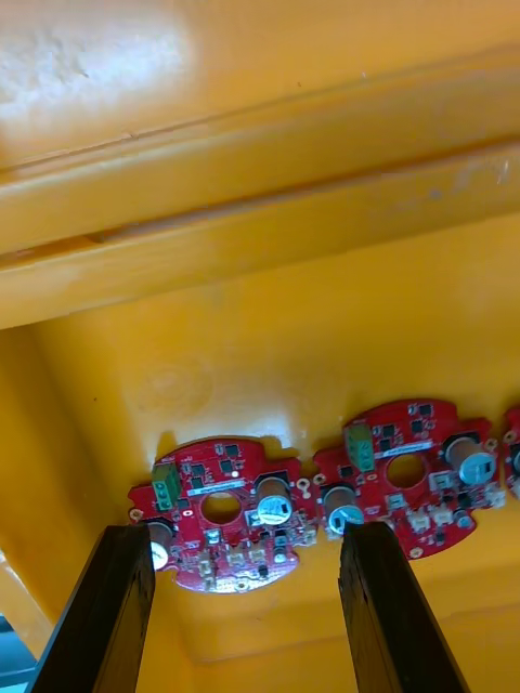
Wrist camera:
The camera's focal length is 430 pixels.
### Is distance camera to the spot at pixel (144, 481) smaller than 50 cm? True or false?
true

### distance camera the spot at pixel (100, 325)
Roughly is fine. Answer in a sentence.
The camera is separated from the spot at pixel (100, 325) by 18 cm.

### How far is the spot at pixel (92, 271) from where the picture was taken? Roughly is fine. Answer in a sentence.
The spot at pixel (92, 271) is at a depth of 10 cm.

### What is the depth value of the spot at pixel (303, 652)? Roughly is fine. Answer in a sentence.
The distance between the lens and the spot at pixel (303, 652) is 27 cm.

